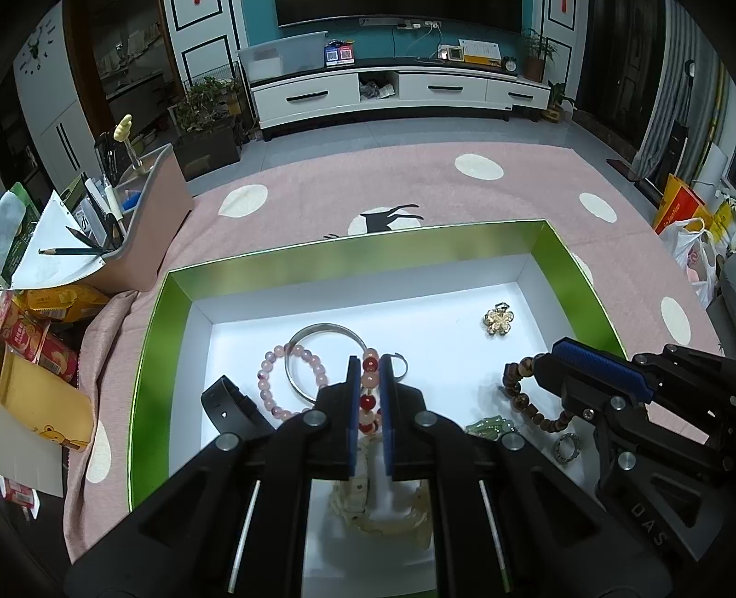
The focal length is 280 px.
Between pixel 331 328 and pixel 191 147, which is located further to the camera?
pixel 191 147

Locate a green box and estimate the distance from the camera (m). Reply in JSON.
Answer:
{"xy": [152, 322], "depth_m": 0.139}

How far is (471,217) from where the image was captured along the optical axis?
28.6 cm

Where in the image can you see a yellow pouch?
(42, 405)

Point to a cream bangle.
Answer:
(382, 520)

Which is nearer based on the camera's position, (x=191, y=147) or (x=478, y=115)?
(x=191, y=147)

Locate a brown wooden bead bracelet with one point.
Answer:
(518,391)

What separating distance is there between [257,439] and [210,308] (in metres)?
0.159

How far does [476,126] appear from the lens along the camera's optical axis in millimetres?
1506

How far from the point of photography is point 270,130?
1.443 m

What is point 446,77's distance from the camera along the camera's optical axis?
130.3 centimetres

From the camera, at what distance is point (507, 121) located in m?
1.599

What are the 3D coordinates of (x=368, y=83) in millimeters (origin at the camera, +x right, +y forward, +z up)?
(0, 1365, 1249)

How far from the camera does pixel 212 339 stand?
0.209 meters

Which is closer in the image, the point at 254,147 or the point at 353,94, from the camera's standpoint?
the point at 353,94

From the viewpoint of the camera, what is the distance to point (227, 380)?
0.152 m

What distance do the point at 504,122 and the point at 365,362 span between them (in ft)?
6.926

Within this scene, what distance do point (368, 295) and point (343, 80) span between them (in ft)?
5.201

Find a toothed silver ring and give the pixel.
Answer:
(567, 446)

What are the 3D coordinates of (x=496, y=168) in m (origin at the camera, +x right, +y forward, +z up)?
(0.184, 0.350, 0.177)

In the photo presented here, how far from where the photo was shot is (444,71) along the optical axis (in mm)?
1276

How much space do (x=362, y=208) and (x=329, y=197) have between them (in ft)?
0.152

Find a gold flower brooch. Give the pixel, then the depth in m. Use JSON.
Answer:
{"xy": [498, 320], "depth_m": 0.193}
